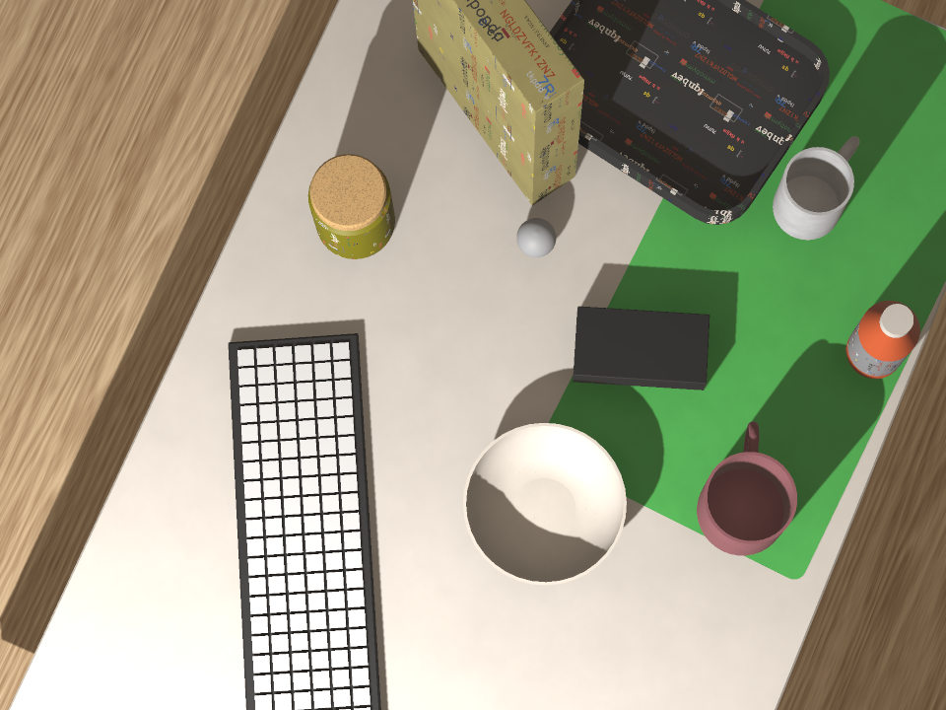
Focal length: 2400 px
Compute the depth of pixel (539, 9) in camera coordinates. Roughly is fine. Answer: 248 cm
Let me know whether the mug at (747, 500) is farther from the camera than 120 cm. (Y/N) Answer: Y
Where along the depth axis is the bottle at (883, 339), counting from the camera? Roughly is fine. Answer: 228 cm
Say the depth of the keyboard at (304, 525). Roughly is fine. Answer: 236 cm
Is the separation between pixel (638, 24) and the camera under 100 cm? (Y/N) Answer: N
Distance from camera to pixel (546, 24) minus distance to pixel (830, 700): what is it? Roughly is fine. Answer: -63 cm
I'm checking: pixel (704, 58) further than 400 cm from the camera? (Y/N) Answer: N
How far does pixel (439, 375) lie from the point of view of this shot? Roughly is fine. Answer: 240 cm
